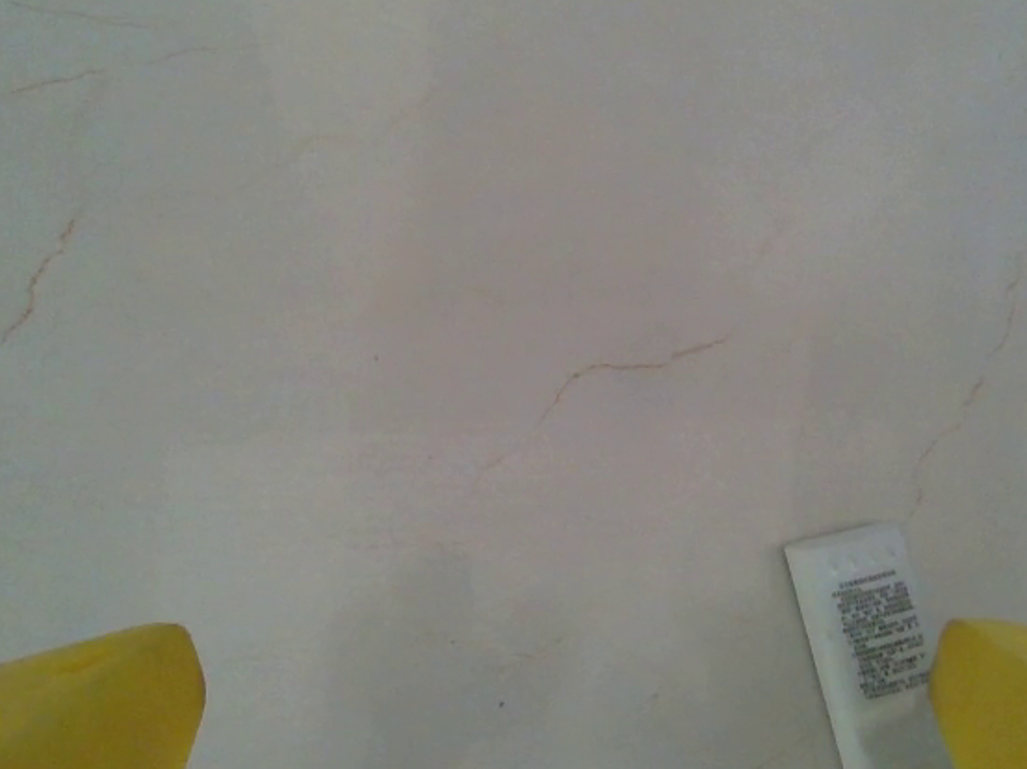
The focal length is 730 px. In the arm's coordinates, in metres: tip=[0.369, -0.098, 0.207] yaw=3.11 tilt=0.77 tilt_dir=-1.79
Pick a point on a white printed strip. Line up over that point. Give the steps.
White printed strip: at (862, 658)
Going straight down, the gripper lands at: (473, 632)
Offset right in the picture: about 0.144 m
Offset up in the picture: about -0.011 m
Picture right, in the arm's axes = (cos(yaw), sin(yaw)) = (cos(3.11), sin(3.11)) = (-1.000, 0.032)
Picture up, in the arm's axes = (-sin(yaw), cos(yaw)) = (-0.032, -1.000)
Move = offset right * picture right + offset up * picture up = 0.144 * (-1.000, 0.032) + (-0.011) * (-0.032, -1.000) = (-0.144, 0.016) m
New position = tip + move = (0.369, -0.098) + (-0.144, 0.016) = (0.225, -0.082) m
Distance to move = sqrt((-0.144)^2 + 0.016^2) = 0.145 m
Already lined up (within 0.02 m)? 0.145 >= 0.02, so no
